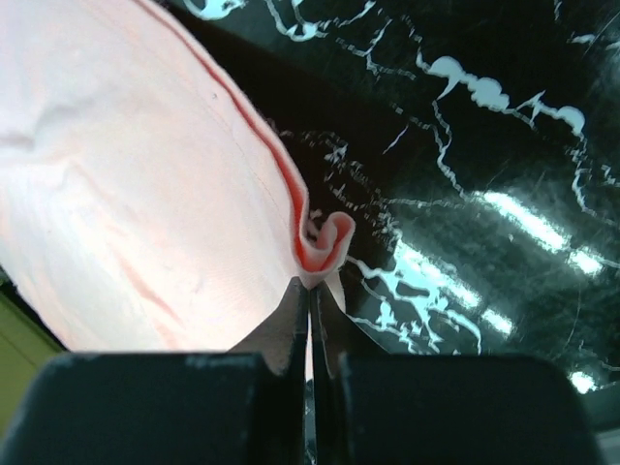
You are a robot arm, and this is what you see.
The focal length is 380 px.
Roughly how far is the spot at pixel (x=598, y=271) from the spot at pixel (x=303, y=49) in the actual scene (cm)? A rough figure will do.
14 cm

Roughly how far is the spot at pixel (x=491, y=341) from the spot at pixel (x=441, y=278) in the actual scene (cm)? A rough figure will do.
4 cm

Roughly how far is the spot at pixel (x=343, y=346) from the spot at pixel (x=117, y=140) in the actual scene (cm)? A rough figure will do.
23 cm

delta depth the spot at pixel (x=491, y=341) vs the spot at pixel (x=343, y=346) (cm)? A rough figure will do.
10 cm

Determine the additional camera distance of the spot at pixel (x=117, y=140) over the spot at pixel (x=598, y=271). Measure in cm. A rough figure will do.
11 cm

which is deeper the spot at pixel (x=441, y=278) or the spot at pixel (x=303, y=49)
The spot at pixel (x=441, y=278)

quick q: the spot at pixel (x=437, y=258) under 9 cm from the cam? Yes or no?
No

